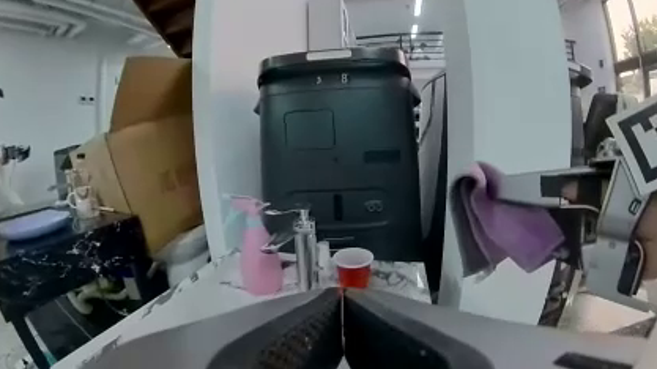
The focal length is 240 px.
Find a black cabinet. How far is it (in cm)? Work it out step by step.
Location: (336, 149)
Endpoints: (262, 158), (416, 153)
Size in the image = √((416 − 262)² + (158 − 153)²) = 154 px
Physical size ≈ 50.4 cm
Depth = focal length × physical size ÷ size in the image = 240 × 50.4 ÷ 154 = 78.5 cm
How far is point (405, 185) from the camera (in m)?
0.744
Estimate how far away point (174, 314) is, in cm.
33.5
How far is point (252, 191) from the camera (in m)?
0.992
